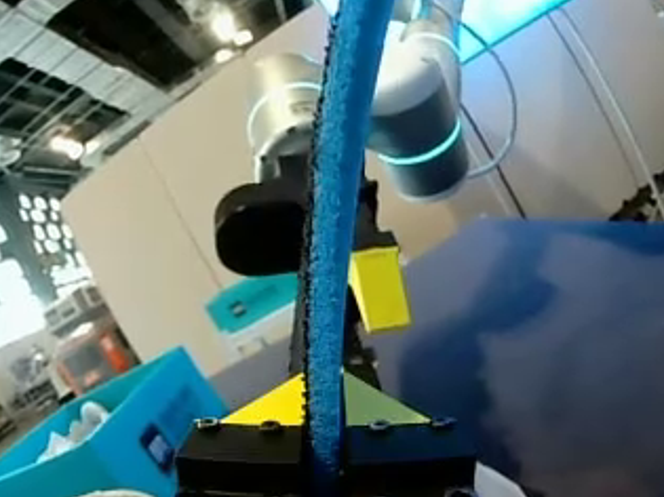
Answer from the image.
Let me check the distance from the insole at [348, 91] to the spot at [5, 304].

8.38 m.

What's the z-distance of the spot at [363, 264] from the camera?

0.22 m.

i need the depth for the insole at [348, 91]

0.07 m.

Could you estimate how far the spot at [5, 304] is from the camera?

6.18 m.

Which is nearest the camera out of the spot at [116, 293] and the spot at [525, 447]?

The spot at [525, 447].

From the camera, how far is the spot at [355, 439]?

0.08 m.

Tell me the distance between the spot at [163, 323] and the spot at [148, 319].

0.11 m.

